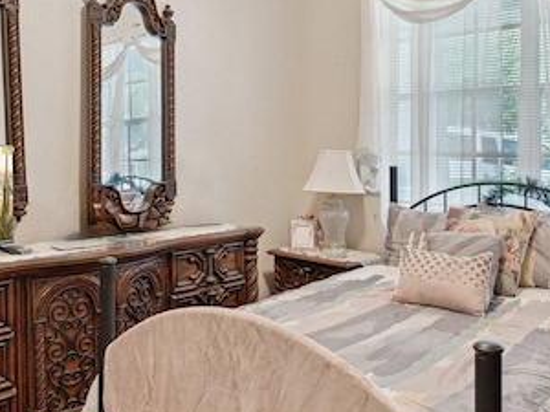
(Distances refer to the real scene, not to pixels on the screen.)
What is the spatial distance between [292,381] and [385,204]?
2636 millimetres

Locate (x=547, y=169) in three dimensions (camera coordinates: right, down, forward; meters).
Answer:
(1.53, -0.21, 3.18)

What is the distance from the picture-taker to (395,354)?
202 cm

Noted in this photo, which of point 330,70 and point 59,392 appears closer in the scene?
point 59,392

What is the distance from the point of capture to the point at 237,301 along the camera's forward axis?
136 inches

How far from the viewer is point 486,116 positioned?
11.2 feet

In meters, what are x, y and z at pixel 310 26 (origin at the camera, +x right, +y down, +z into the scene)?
(0.28, -1.34, 4.32)

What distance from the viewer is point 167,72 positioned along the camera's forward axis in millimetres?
3526

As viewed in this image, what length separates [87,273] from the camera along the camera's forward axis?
8.90 feet

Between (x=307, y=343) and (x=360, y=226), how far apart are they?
110 inches

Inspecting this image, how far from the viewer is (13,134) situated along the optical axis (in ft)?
9.46

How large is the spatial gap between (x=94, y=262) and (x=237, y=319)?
1377mm

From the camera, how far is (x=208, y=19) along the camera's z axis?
3.80m

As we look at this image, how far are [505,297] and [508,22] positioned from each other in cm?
163

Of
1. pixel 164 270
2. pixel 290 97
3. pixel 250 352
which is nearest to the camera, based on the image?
pixel 250 352

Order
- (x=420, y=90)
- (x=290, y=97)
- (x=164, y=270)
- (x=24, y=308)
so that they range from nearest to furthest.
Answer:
(x=24, y=308), (x=164, y=270), (x=420, y=90), (x=290, y=97)

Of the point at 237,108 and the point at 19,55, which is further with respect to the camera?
the point at 237,108

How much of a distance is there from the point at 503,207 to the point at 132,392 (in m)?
2.22

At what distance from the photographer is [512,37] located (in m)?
3.28

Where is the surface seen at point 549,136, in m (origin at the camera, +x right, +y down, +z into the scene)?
(1.53, -0.39, 3.17)

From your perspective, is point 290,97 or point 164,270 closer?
point 164,270

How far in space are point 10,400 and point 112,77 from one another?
172 cm

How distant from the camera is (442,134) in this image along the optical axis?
3.59m
